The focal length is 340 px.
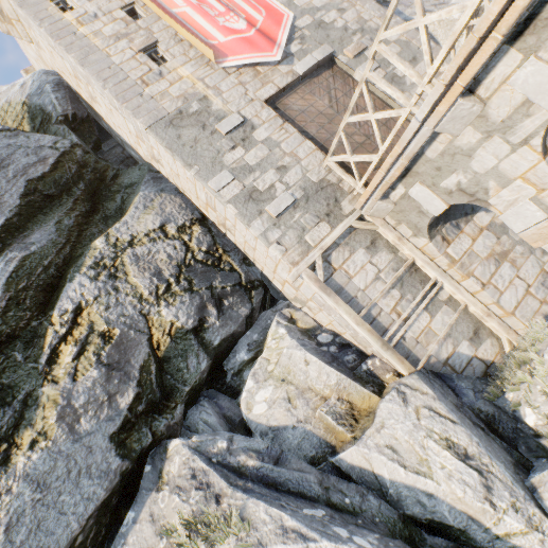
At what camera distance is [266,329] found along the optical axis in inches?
358

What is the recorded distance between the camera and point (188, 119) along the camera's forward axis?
871 centimetres

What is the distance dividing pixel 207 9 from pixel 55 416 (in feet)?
37.1

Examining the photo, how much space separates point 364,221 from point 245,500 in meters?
6.20

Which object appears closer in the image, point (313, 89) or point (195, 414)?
point (195, 414)

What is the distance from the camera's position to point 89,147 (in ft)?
36.1

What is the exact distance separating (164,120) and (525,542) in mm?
10641

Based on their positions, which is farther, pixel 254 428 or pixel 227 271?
pixel 227 271

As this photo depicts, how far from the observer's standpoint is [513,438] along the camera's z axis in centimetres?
651

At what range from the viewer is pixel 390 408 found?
625 centimetres

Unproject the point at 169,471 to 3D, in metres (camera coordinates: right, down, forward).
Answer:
(-1.95, 3.62, 6.54)

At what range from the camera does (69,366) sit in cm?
676

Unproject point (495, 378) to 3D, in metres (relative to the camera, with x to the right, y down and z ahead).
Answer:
(4.62, 2.16, 7.37)

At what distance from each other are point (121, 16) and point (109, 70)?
224cm

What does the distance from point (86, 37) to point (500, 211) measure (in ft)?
37.4

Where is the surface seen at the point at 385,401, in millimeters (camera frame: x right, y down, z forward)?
(1999, 2261, 6343)

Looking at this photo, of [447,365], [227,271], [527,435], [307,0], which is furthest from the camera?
[307,0]

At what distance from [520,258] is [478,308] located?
158cm

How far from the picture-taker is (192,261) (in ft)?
29.6

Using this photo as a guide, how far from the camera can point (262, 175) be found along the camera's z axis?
27.7 feet

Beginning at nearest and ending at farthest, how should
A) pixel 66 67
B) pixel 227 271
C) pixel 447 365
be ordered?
1. pixel 447 365
2. pixel 227 271
3. pixel 66 67

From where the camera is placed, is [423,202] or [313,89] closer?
[423,202]

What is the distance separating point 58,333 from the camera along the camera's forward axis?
7.01m
